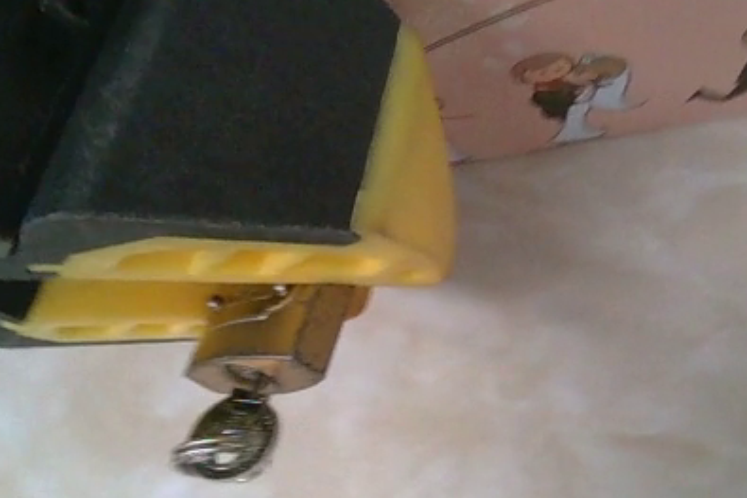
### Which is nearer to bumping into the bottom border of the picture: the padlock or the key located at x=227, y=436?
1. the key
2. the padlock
1

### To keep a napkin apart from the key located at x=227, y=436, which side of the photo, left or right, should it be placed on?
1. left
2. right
2

